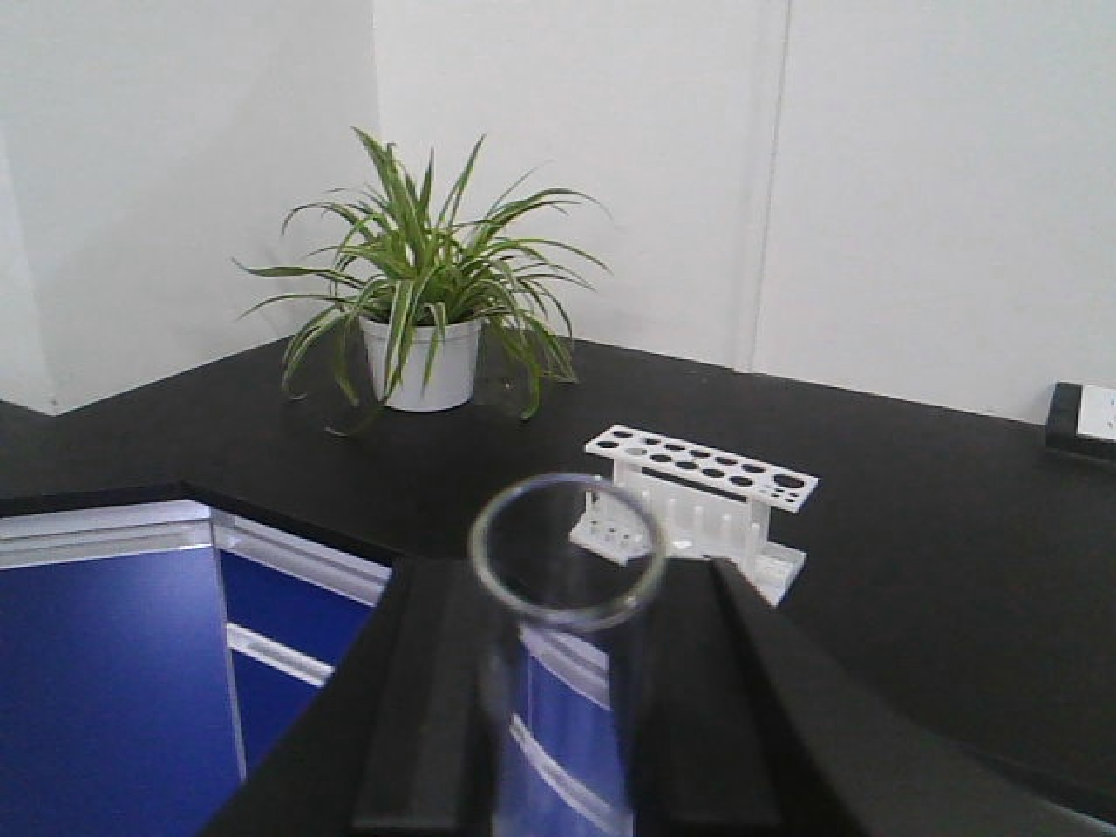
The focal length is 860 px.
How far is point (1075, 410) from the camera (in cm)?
114.7
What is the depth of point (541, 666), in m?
0.088
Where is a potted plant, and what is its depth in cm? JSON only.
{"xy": [415, 278], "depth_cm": 115.5}
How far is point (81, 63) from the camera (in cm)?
108.3
